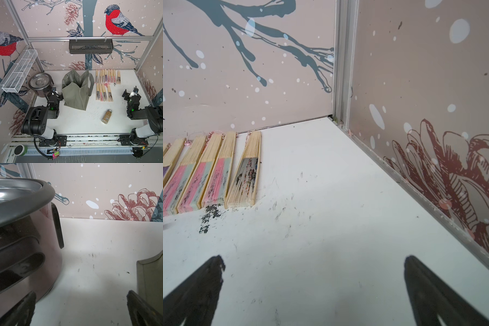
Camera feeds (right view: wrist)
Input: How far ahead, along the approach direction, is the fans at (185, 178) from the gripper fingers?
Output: 0.195 meters.
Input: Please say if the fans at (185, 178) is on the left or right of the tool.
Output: Left.
